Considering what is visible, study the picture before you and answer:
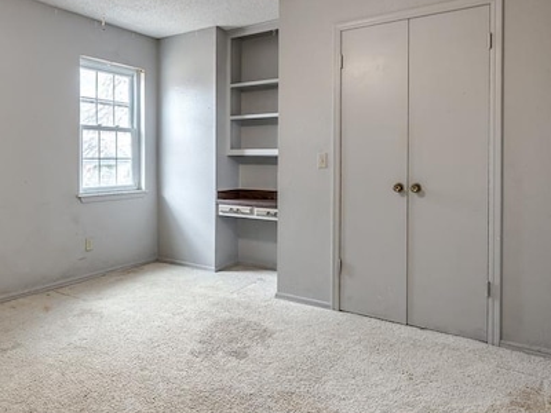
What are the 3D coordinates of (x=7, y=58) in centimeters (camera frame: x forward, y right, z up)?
(307, -212, 117)

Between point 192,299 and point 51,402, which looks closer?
point 51,402

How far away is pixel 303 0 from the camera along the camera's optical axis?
327 cm

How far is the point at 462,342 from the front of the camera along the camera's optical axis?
115 inches

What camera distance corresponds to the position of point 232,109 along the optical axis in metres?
4.45

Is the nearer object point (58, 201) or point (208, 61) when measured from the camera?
point (58, 201)

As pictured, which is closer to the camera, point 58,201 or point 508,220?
point 508,220

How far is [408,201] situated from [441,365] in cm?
101

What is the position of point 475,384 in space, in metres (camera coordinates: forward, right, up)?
(2.41, 0.98, -0.87)

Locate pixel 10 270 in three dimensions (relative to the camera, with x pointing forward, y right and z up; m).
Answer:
(3.28, -2.13, -0.52)

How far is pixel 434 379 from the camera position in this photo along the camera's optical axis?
2439mm

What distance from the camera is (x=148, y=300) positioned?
11.2 feet

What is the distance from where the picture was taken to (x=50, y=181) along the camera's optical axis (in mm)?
3522

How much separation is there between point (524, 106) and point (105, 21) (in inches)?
137

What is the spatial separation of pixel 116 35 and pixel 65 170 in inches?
57.9

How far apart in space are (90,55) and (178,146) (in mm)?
1285

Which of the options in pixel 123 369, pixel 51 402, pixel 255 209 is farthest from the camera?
pixel 255 209

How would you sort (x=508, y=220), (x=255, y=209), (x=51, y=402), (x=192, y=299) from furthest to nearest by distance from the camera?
1. (x=255, y=209)
2. (x=192, y=299)
3. (x=508, y=220)
4. (x=51, y=402)

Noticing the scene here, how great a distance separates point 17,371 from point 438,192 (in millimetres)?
2702

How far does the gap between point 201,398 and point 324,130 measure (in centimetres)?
204

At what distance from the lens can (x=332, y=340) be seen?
2.85m

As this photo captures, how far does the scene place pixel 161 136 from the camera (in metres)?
4.62

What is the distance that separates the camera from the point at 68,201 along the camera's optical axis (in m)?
3.70
